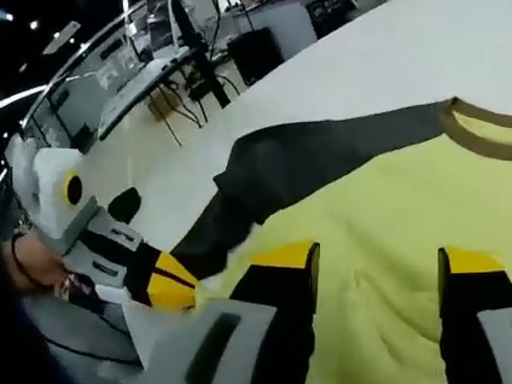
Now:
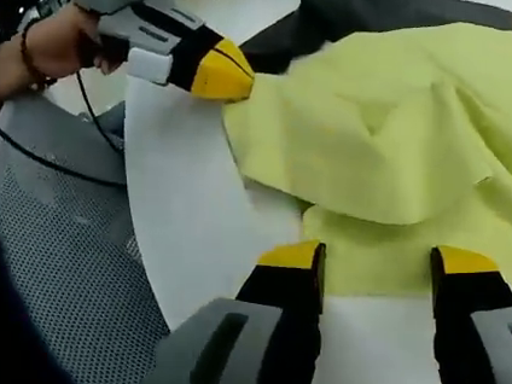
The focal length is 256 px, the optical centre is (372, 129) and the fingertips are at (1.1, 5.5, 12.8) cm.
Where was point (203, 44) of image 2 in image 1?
[145, 272]
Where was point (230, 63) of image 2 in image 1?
[170, 281]
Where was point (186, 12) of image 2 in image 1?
[124, 230]
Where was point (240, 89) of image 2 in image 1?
[187, 300]
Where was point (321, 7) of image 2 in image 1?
[236, 192]
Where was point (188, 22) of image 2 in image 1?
[128, 242]
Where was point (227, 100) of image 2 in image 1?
[183, 307]
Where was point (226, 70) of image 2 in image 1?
[169, 291]
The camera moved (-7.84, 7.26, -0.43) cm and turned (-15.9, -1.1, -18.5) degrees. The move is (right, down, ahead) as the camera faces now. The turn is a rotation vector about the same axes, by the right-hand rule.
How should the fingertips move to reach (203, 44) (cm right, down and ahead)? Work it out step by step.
Same point in image 1: (145, 272)
Lens distortion: too large to triangulate
Estimated depth ≈ 13.7 cm
Right of the camera ≈ -11.3 cm
Down from the camera ≈ -5.8 cm
Offset = (right, down, depth) - fingertips = (-11.3, -5.8, 13.7) - (1.1, 5.5, 12.8) = (-12.4, -11.3, 0.9) cm
If I closed now, would that point be between the fingertips? no
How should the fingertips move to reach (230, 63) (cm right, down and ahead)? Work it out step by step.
Same point in image 1: (170, 281)
Lens distortion: too large to triangulate
Estimated depth ≈ 14.4 cm
Right of the camera ≈ -9.3 cm
Down from the camera ≈ -4.4 cm
Offset = (right, down, depth) - fingertips = (-9.3, -4.4, 14.4) - (1.1, 5.5, 12.8) = (-10.4, -9.9, 1.6) cm
If I closed now, would that point be between the fingertips? no
